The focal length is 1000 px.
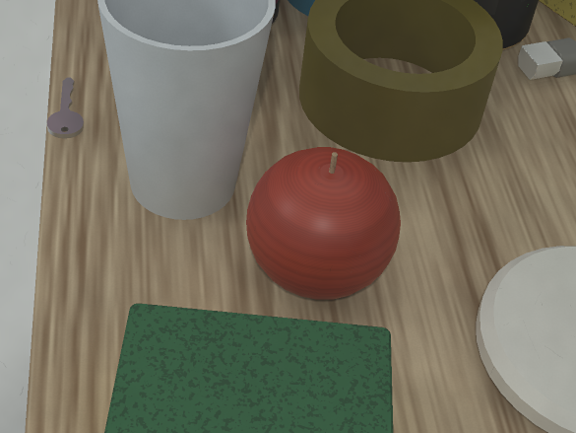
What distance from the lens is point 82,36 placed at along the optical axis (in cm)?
58.9

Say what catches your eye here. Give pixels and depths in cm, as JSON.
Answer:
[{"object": "sponge", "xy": [249, 396], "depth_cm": 38.0}, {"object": "key", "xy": [65, 115], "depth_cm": 53.5}, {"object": "plug", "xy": [552, 58], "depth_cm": 59.0}]

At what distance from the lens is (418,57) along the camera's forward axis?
0.594 metres

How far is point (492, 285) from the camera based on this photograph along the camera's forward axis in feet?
1.518

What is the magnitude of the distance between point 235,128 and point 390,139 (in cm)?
10.3

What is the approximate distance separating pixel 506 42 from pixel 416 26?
64mm

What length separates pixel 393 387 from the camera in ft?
1.433

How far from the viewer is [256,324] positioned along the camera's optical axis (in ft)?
1.323

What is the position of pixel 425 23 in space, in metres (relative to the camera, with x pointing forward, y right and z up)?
(0.577, 0.079, 0.111)

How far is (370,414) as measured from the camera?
1.243 ft

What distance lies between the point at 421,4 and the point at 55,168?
22.5 centimetres

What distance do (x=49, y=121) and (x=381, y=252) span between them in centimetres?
20.3

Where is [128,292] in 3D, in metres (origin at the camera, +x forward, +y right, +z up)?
(0.459, -0.073, -0.035)

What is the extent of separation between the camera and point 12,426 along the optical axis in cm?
119.9

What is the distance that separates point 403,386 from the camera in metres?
0.438
